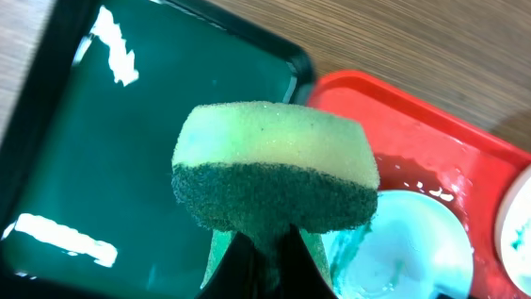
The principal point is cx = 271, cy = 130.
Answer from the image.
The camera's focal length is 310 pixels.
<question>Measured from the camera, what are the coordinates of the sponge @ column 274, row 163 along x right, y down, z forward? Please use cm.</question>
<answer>(0.1, 0.9, 7.8)</answer>
